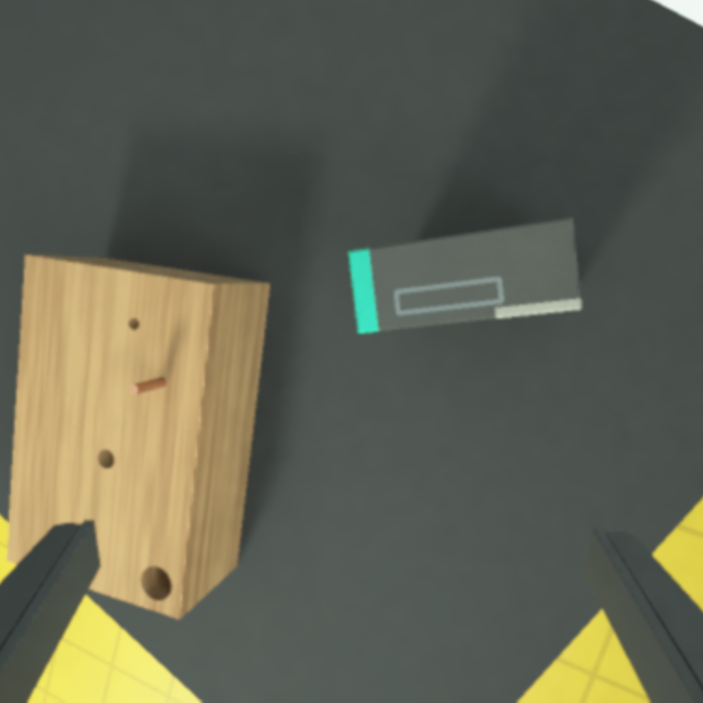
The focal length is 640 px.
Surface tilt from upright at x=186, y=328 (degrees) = 90
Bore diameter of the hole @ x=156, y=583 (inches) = 0.7
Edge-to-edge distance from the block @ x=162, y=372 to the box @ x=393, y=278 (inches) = 3.0
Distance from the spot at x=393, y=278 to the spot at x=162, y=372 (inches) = 5.3
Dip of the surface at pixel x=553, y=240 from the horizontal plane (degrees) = 0
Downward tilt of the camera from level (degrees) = 73
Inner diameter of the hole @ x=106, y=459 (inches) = 0.4
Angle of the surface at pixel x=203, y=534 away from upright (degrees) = 0
